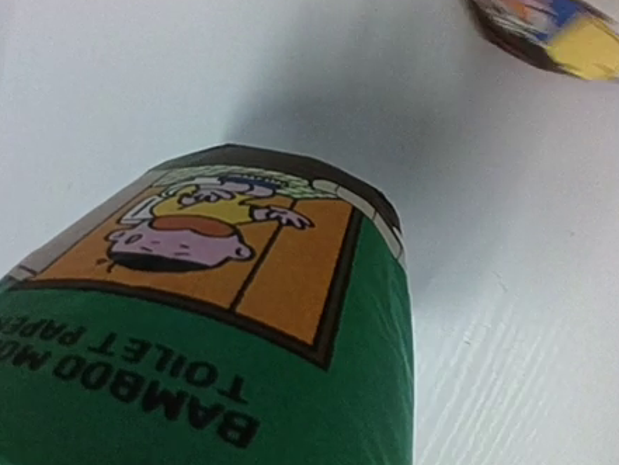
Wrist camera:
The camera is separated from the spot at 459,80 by 0.181 meters.
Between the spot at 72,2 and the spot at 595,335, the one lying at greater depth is the spot at 72,2.
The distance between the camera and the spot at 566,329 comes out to 0.185 meters.
